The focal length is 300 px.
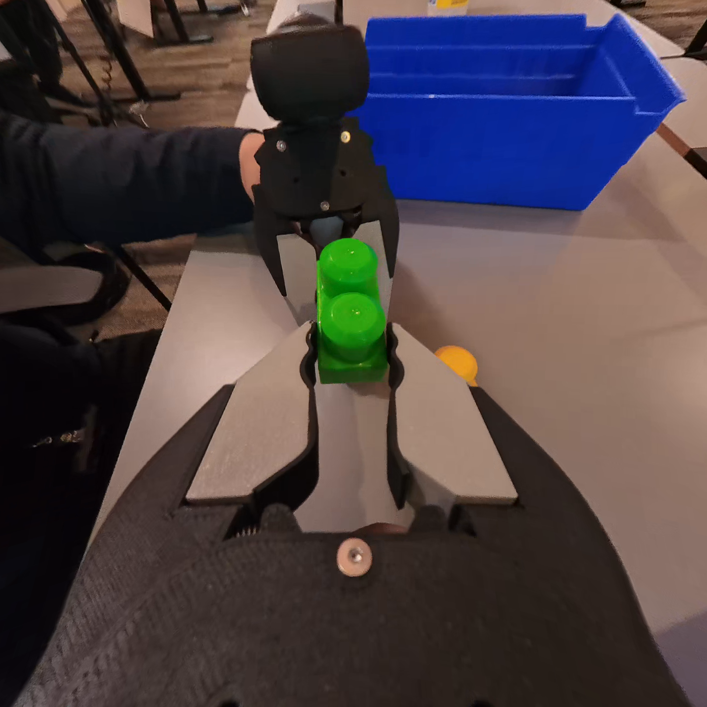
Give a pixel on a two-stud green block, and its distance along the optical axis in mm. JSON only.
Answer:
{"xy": [350, 317], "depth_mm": 117}

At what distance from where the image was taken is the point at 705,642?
0.501 ft

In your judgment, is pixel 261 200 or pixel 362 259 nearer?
pixel 362 259

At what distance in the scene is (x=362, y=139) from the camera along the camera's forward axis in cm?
18.7

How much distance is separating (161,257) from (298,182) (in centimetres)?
154.9

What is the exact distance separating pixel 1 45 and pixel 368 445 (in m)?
0.87

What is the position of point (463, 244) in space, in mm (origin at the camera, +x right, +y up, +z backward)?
(114, 113, -306)

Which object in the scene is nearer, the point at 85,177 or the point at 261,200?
the point at 261,200

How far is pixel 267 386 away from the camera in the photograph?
9.3 cm

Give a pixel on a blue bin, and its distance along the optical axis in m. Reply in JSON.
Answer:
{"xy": [516, 126], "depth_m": 0.258}

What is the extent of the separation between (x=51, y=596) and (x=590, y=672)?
47.8cm

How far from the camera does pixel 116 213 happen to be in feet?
0.97

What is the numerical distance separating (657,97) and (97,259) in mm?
1773

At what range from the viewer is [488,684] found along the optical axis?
38mm

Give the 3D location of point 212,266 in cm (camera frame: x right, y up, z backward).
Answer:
(-14.6, 9.0, -30.7)

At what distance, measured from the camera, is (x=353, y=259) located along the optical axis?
12.8cm

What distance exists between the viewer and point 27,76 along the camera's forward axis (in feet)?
1.74

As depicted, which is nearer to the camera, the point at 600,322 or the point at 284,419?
the point at 284,419

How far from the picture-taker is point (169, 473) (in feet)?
0.22
